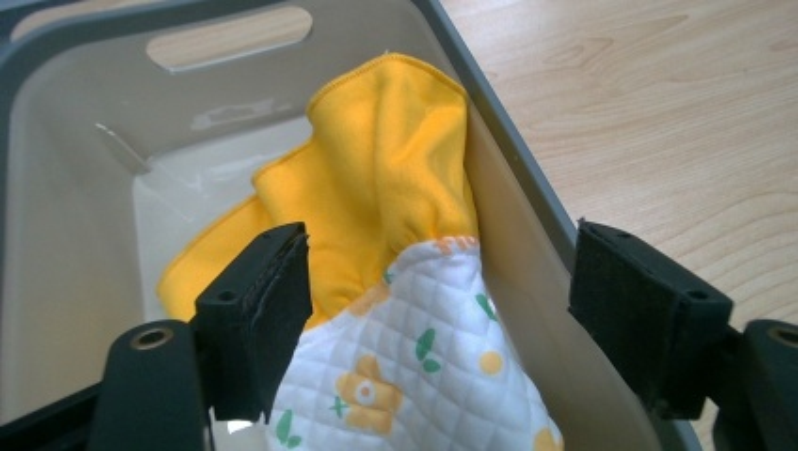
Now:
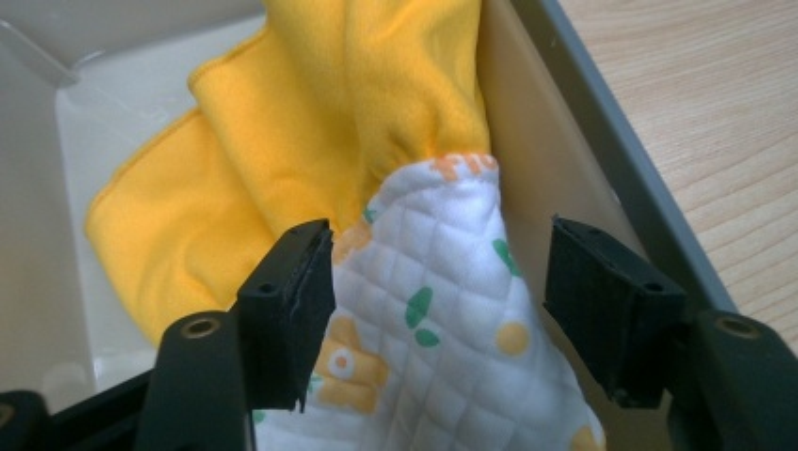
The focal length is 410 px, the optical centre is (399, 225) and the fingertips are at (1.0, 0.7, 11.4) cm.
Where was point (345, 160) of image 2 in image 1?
[368, 236]
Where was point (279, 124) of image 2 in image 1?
[318, 209]
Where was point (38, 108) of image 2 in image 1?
[120, 191]
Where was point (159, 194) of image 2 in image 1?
[221, 261]
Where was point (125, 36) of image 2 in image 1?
[192, 135]
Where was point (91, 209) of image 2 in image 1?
[165, 273]
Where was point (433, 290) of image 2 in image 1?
[435, 330]
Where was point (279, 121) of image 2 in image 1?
[318, 206]
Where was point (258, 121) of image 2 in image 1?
[302, 206]
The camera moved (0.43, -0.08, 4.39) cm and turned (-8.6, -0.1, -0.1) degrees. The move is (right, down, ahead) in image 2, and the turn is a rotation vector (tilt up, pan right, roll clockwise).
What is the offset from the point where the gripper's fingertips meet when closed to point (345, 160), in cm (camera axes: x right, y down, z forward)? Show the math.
Same point in image 1: (368, 236)
Lens distortion: small
With the camera's turn undone = (368, 236) rotated by (8.6, 0.1, 0.1) degrees = (369, 174)
Shift in x = 369 − 345 = 24 px
Pixels from centre = 369 − 399 = -30 px
Depth = (focal length × move right − pixels from centre × move ahead) / shift = (410 × 0.43 − (-30) × 4.39) / 24 = (176.3 − (-131.7)) / 24 = 308 / 24 = 12.8 cm
Right of the camera = (x − centre x) × depth / focal length = (345 − 399) × 12.8 / 410 = -1.7 cm
Down from the camera = (y − centre y) × depth / focal length = (160 − 225) × 12.8 / 410 = -2.0 cm
From the fingertips = (right, down, depth) − fingertips = (-1.7, -2.0, 12.8) − (1.0, 0.7, 11.4) = (-2.7, -2.7, 1.4) cm
Between the fingers? no
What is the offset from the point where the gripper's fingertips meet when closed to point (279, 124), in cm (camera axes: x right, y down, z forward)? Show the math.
Same point in image 1: (318, 209)
Lens distortion: small
With the camera's turn undone = (318, 209) rotated by (8.6, 0.1, 0.1) degrees = (317, 146)
Shift in x = 317 − 279 = 38 px
Pixels from centre = 317 − 399 = -82 px
Depth = (focal length × move right − pixels from centre × move ahead) / shift = (410 × 0.43 − (-82) × 4.39) / 38 = (176.3 − (-359.98)) / 38 = 536.28 / 38 = 14.1 cm
Right of the camera = (x − centre x) × depth / focal length = (279 − 399) × 14.1 / 410 = -4.1 cm
Down from the camera = (y − centre y) × depth / focal length = (124 − 225) × 14.1 / 410 = -3.5 cm
From the fingertips = (right, down, depth) − fingertips = (-4.1, -3.5, 14.1) − (1.0, 0.7, 11.4) = (-5.1, -4.2, 2.7) cm
Between the fingers? no
